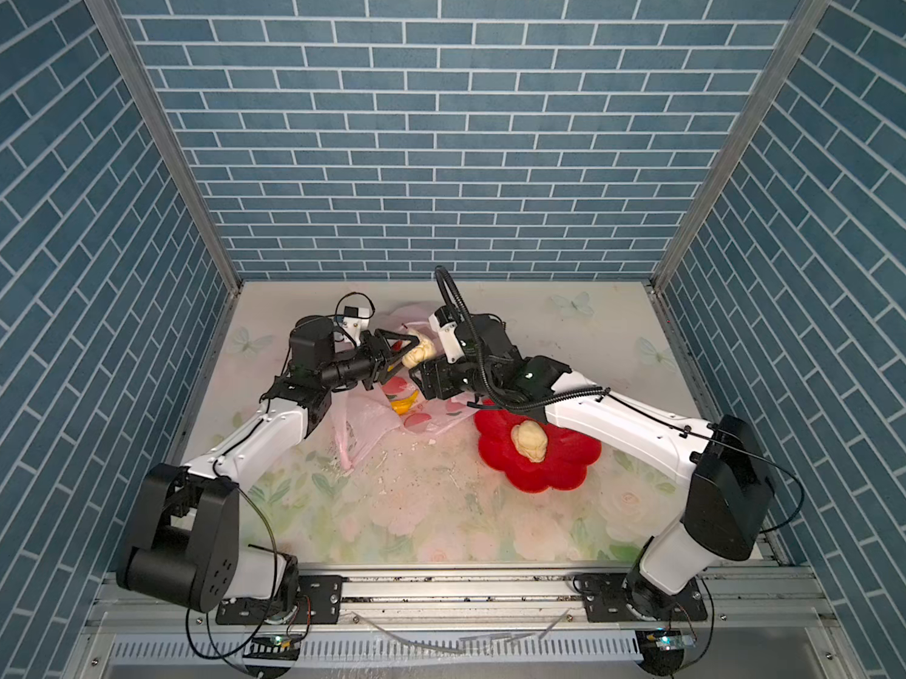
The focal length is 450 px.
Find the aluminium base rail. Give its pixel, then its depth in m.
(341, 624), 0.731 m
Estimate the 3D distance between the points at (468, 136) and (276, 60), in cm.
39.5
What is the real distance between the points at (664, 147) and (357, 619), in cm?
110.0
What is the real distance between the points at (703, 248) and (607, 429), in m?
0.788
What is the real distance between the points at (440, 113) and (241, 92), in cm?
39.3
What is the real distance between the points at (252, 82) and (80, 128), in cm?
30.5
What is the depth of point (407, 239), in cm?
117.1
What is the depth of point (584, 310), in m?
1.184
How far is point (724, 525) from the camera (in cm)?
44.5
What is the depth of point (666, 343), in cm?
112.3
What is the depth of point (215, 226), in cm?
111.5
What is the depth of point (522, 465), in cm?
90.1
